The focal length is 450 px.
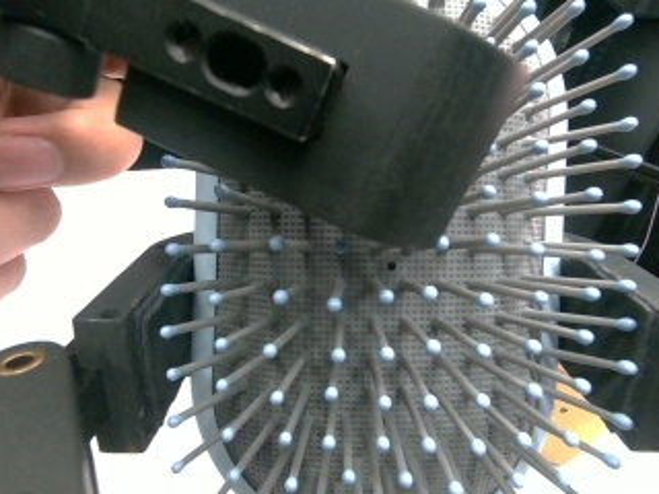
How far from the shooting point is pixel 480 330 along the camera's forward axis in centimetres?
7.9

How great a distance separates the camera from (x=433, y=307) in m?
0.081

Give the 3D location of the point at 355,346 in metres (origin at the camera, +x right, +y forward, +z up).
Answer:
(0.005, 0.081, -0.018)

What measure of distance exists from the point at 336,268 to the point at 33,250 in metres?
0.300

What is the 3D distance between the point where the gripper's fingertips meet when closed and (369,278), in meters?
0.034

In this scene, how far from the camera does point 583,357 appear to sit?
74 mm

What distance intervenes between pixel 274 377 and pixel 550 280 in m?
0.051

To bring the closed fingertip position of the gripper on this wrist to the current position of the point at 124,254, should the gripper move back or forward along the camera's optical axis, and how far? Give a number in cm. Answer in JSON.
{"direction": "forward", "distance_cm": 21.1}

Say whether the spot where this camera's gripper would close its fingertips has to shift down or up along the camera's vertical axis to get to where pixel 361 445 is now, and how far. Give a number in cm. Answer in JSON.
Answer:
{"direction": "down", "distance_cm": 3.0}

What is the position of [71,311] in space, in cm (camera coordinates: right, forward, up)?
(-15.1, 26.2, -3.8)

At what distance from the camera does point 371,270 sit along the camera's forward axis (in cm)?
7.8

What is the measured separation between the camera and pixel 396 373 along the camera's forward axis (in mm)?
82

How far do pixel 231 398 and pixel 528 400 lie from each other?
0.179ft

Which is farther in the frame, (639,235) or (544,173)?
(639,235)

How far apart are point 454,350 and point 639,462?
0.272 meters

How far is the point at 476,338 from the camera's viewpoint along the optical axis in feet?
0.273

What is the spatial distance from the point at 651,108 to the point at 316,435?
1.613 m

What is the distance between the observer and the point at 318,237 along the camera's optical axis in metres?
0.076

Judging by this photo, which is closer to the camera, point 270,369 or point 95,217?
point 270,369

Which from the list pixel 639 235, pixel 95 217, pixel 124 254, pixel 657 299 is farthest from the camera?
pixel 639 235

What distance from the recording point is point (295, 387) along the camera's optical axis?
8.2 cm

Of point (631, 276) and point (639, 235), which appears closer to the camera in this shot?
point (631, 276)

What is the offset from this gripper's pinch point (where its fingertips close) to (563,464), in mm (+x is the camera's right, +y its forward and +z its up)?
(119, 132, -114)

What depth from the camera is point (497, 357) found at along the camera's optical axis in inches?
3.19

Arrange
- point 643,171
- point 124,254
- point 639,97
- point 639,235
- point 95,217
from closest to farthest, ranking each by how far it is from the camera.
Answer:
point 124,254 → point 95,217 → point 643,171 → point 639,97 → point 639,235

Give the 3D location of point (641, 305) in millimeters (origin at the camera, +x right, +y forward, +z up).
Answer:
(50, 71, -9)
